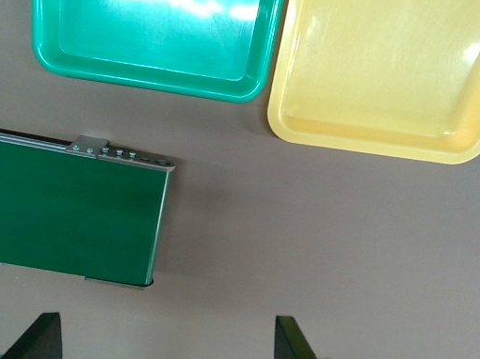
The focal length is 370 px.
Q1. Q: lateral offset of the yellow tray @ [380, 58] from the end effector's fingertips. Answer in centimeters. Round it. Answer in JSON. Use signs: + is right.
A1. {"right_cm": 22}

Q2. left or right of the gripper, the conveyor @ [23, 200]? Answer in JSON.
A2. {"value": "left"}

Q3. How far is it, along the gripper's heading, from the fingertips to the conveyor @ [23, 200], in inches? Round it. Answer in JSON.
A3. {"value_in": 10}

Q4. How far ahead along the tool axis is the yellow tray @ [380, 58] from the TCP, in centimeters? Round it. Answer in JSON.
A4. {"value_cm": 26}

